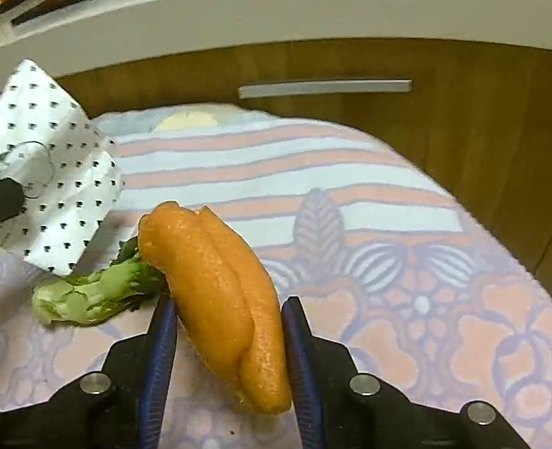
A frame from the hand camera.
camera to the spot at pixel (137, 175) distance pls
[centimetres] 27 cm
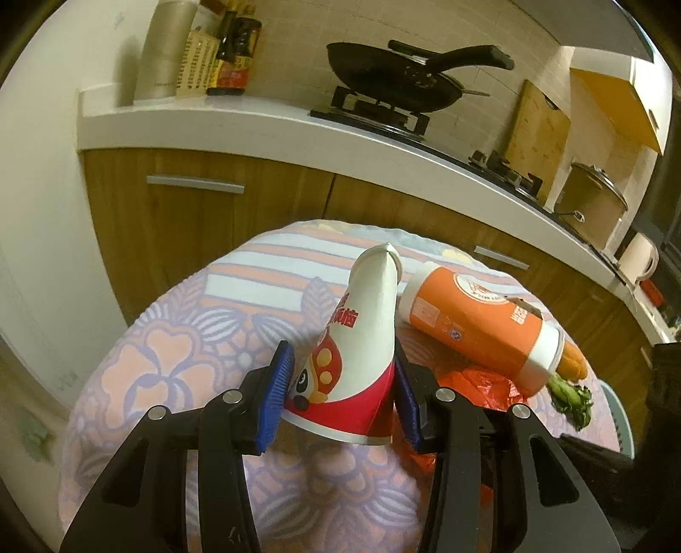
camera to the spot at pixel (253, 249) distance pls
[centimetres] 22 cm
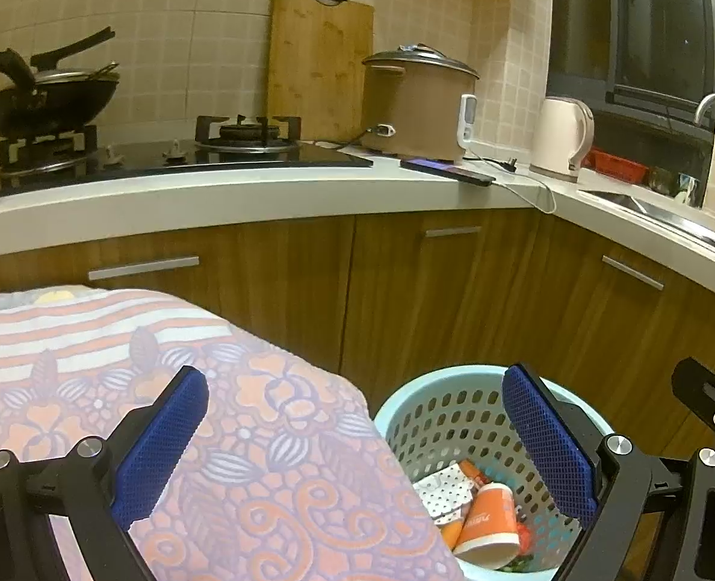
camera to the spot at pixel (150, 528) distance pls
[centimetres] 15 cm
